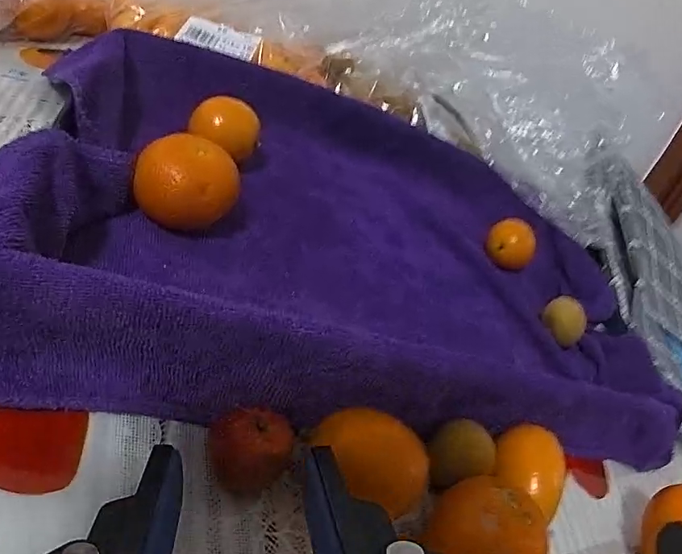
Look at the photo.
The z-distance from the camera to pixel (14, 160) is 0.118 metres.
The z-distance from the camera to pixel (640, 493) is 0.229 metres.
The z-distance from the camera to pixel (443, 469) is 0.152 metres.
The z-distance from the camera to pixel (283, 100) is 0.284 metres.
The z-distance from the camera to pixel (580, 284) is 0.314 metres.
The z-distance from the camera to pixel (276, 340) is 0.126 metres.
